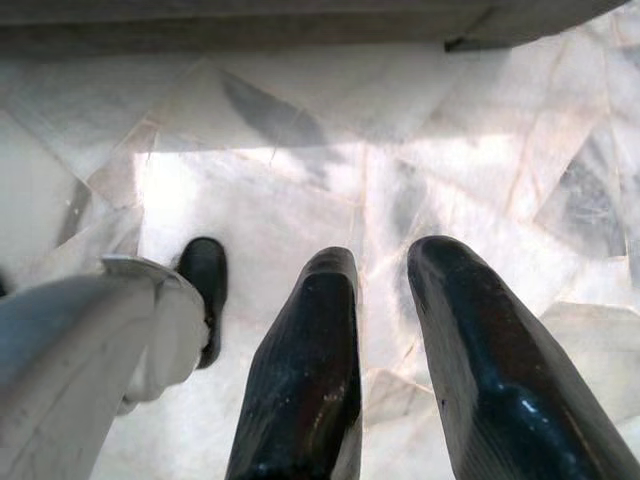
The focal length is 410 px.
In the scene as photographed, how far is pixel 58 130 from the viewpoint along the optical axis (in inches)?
23.18

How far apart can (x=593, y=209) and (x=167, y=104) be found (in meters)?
0.76

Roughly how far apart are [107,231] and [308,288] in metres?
0.63

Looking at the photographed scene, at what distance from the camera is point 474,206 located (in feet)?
2.28

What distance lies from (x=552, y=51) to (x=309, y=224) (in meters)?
0.54

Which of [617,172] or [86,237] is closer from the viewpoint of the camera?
[86,237]

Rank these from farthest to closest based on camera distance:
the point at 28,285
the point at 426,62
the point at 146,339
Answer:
the point at 426,62, the point at 28,285, the point at 146,339

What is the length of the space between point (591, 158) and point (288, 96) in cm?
55.9

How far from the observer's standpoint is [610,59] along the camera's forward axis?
72.5 centimetres

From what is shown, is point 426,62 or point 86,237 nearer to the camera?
point 86,237

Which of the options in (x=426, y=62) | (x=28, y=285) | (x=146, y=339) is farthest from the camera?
(x=426, y=62)

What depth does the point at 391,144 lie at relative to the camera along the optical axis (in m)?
0.67

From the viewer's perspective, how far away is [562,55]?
0.71 meters

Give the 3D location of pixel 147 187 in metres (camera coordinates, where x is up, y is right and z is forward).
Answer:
(0.069, -0.264, 0.613)

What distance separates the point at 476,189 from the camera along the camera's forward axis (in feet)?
2.28

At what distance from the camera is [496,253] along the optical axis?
70.6 cm

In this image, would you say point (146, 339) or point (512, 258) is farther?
point (512, 258)

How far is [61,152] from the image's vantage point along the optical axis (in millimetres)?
592

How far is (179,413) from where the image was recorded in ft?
2.03

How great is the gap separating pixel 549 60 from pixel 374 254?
1.545 feet

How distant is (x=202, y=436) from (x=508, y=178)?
0.67m

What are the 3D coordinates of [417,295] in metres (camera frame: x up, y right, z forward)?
(-0.015, 0.024, 0.098)

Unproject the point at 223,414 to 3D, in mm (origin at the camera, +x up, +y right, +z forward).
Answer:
(-286, -151, 627)
